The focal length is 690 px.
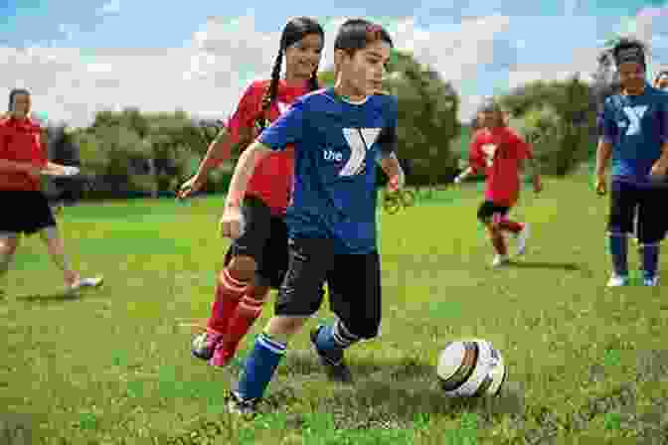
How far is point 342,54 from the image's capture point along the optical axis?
12.6ft

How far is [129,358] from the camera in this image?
18.3 ft

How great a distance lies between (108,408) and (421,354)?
7.72 ft

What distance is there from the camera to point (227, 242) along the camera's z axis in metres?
17.2

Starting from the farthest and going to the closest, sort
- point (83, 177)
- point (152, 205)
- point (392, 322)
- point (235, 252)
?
point (83, 177), point (152, 205), point (392, 322), point (235, 252)

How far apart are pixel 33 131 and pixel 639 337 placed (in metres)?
7.19

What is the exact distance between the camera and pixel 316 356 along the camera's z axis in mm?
5445

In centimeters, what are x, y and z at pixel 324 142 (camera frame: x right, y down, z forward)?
(-5, -45, 394)

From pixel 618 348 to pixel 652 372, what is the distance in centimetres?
78

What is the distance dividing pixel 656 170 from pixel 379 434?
5.32 metres

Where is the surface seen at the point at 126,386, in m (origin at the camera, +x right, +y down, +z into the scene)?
(-1.42, 1.13, 4.77)

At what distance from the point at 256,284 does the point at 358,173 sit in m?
1.37

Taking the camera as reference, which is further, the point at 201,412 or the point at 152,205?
the point at 152,205

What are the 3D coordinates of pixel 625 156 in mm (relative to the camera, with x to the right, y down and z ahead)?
(3358, -761, 7984)

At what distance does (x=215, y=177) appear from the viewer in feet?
140

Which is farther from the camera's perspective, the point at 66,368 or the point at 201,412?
the point at 66,368

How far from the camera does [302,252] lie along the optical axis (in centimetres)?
397

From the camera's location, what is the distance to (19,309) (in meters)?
8.14

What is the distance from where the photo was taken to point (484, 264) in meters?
11.0

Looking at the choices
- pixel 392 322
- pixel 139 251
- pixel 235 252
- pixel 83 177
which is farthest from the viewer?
pixel 83 177

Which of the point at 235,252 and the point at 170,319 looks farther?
the point at 170,319

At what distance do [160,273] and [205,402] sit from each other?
7161 mm

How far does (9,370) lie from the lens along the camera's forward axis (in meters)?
5.36
